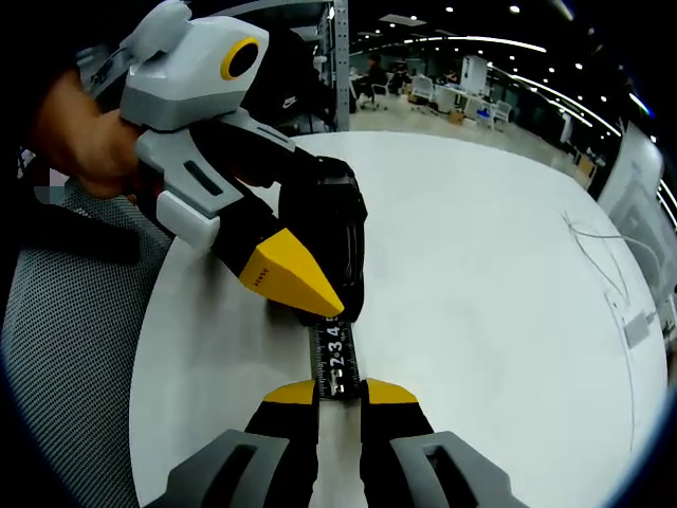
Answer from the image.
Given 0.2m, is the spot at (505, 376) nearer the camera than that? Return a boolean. true
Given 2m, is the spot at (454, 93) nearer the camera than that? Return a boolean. false
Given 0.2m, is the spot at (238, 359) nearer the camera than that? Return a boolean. true
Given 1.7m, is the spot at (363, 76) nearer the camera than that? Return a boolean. false
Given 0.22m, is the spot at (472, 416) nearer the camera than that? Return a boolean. true
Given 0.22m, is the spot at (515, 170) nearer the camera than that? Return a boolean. false
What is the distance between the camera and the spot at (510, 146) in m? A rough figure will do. 2.46m
